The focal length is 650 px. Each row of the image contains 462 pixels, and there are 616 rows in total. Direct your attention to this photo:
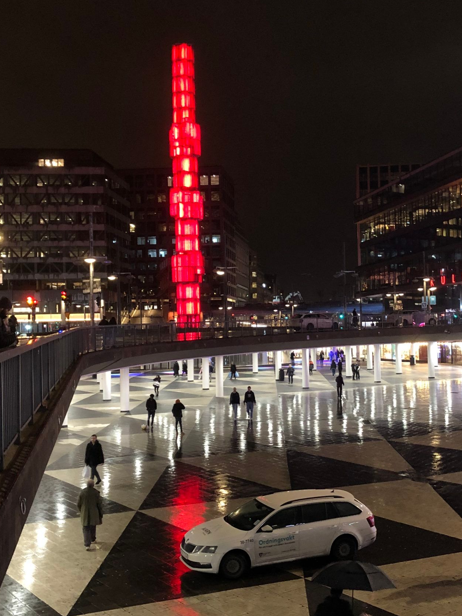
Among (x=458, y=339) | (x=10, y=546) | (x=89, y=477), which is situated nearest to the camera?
(x=10, y=546)

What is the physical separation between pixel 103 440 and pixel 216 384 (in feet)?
52.3

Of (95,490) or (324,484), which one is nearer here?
(95,490)

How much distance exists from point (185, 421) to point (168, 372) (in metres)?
32.6

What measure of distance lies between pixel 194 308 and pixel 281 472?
42.4m

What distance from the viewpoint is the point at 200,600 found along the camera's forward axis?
35.2ft

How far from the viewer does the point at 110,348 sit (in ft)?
77.0

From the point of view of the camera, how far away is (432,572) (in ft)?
37.9

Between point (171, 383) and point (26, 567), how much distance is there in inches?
1443

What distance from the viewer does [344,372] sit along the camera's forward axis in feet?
190

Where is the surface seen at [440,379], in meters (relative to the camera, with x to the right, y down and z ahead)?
(15.81, 5.44, 48.35)

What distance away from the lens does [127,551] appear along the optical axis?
13.1m

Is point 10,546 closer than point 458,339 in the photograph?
Yes

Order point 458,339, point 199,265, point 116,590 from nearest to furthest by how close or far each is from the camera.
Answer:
point 116,590, point 458,339, point 199,265

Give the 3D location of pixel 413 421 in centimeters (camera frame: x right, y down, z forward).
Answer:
(816, 510, 2875)

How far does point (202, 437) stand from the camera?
2573 cm

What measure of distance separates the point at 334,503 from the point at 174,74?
6005 centimetres

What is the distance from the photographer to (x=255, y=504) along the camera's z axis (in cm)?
1275

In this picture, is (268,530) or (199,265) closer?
(268,530)

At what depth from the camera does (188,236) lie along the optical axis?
61.9 meters

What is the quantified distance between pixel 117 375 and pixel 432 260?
4247 cm

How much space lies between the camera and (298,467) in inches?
789

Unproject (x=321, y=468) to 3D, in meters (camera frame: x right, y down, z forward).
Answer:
(2.79, 4.97, 19.87)
